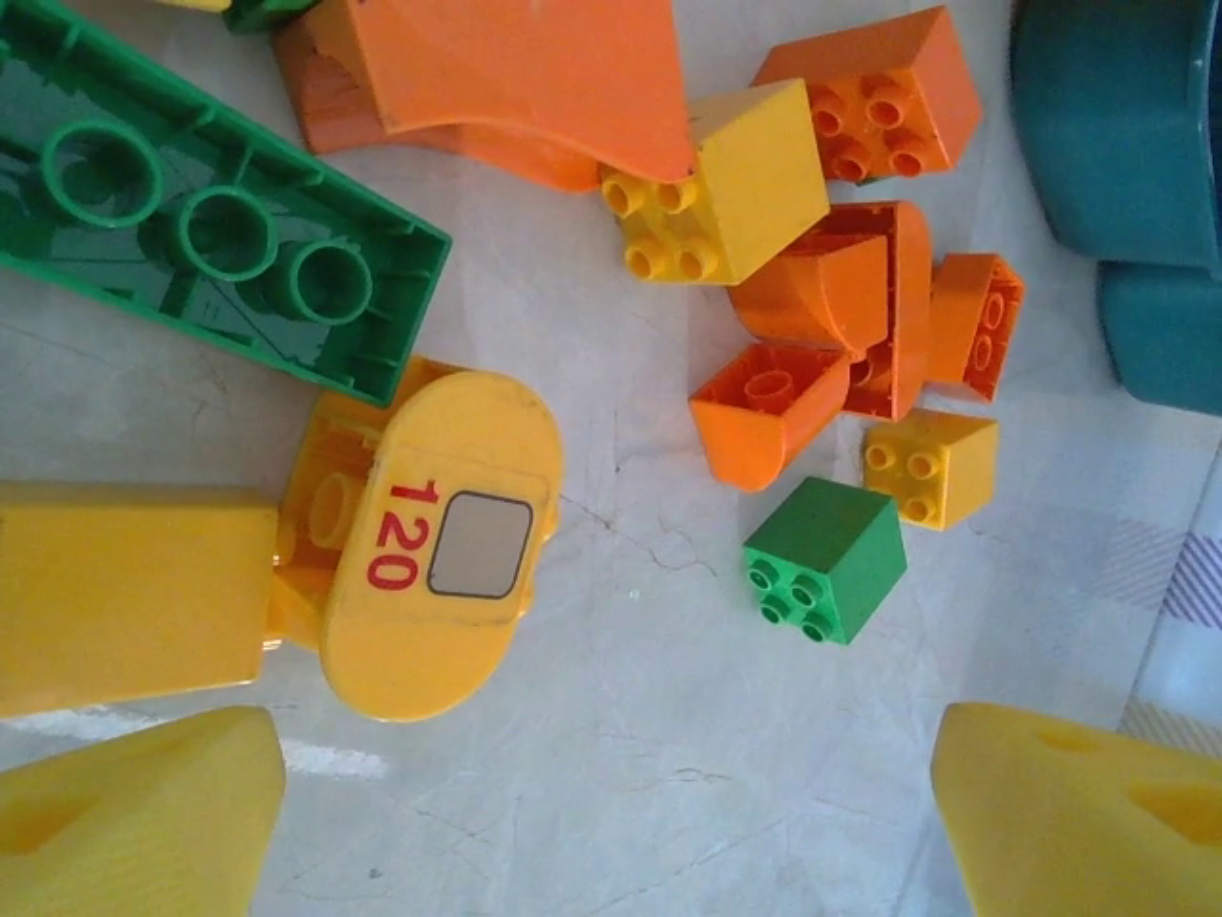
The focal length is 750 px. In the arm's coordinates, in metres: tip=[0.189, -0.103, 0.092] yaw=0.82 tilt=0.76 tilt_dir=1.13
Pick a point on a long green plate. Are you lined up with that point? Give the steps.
Long green plate: pixel (191, 213)
Spot straight below the gripper: (415, 618)
Offset right in the image ≈ -0.022 m
Offset up in the image ≈ 0.066 m
Image right, in the arm's axes = (cos(yaw), sin(yaw)) = (cos(0.82), sin(0.82)) = (0.682, 0.731)
Image up, in the arm's axes = (-sin(yaw), cos(yaw)) = (-0.731, 0.682)
Move = offset right · image right + offset up · image up = -0.022 · (0.682, 0.731) + 0.066 · (-0.731, 0.682) = (-0.063, 0.029) m
Goal = tip + move = (0.189, -0.103) + (-0.063, 0.029) = (0.126, -0.074) m
Distance to move = √((-0.063)² + 0.029²) = 0.069 m
Lined up (within 0.02 m)? 0.069 ≥ 0.02, so no
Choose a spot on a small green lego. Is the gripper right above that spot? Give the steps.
Small green lego: pixel (827, 556)
Spot straight below the gripper: (415, 618)
Offset right in the image ≈ 0.133 m
Offset up in the image ≈ -0.025 m, ignoring height (the point only appears above the landing spot because of the viewpoint)
Image right, in the arm's axes = (cos(yaw), sin(yaw)) = (cos(0.82), sin(0.82)) = (0.682, 0.731)
Image up, in the arm's axes = (-sin(yaw), cos(yaw)) = (-0.731, 0.682)
Move = offset right · image right + offset up · image up = 0.133 · (0.682, 0.731) + (-0.025) · (-0.731, 0.682) = (0.109, 0.080) m
Goal = tip + move = (0.189, -0.103) + (0.109, 0.080) = (0.298, -0.023) m
Distance to move = √(0.109² + 0.080²) = 0.135 m
Lined up (within 0.02 m)? 0.135 ≥ 0.02, so no
